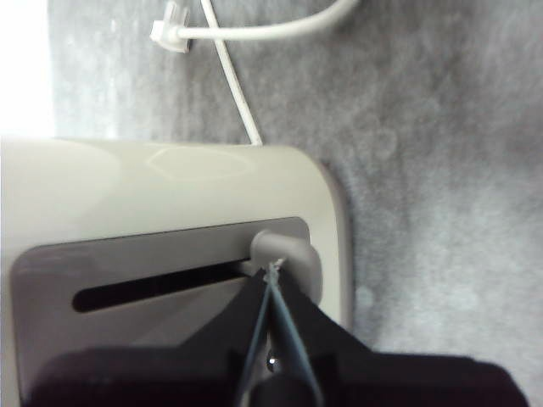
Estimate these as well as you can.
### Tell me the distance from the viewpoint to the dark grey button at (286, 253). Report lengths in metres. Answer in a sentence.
The dark grey button at (286, 253) is at a depth of 0.142 m.

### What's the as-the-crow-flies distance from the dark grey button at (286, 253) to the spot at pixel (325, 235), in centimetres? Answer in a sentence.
As the crow flies, the dark grey button at (286, 253) to the spot at pixel (325, 235) is 4.0 cm.

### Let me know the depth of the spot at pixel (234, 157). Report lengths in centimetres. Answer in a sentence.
The spot at pixel (234, 157) is at a depth of 16.9 cm.

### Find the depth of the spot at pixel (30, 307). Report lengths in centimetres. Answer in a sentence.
The z-distance from the camera to the spot at pixel (30, 307) is 10.5 cm.

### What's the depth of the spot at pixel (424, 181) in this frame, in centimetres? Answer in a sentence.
The spot at pixel (424, 181) lies at roughly 17.5 cm from the camera.

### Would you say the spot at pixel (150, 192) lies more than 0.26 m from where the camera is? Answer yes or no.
No.

